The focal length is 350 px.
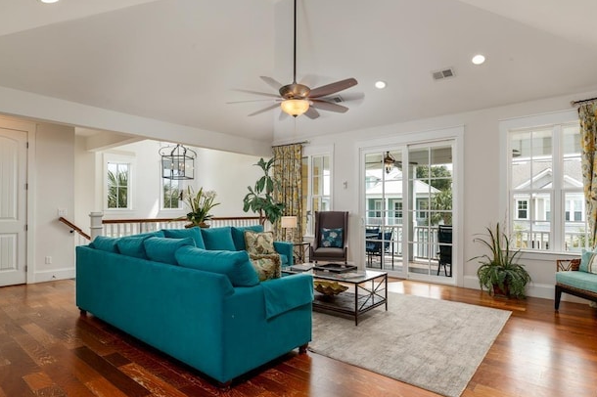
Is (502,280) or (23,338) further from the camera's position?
(502,280)

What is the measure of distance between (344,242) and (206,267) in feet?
13.3

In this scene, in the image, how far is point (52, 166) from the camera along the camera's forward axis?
594cm

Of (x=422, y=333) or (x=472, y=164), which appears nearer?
(x=422, y=333)

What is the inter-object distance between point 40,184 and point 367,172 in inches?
221

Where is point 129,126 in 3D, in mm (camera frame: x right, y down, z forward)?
(-2703, -1153, 5633)

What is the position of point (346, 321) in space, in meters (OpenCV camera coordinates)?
(0.53, 1.33, 3.78)

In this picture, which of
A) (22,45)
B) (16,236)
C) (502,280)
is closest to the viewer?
(22,45)

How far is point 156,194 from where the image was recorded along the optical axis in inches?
378

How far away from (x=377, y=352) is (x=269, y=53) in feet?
13.4

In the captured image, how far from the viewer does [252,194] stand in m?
7.60

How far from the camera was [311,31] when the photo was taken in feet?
14.8

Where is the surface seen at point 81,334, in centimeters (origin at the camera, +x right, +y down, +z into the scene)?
(-210, 132, 341)

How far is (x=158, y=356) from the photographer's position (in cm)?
293

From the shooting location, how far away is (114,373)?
2.62 metres

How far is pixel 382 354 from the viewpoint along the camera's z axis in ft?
9.68

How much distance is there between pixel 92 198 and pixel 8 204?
2.67 metres

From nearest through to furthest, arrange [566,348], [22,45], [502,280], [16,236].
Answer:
[566,348] < [22,45] < [502,280] < [16,236]

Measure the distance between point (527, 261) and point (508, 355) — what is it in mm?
2466

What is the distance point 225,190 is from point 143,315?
6.98m

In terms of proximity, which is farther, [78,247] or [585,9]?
[78,247]

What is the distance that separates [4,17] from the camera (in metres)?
2.75

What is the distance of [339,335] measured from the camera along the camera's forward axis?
3371 millimetres
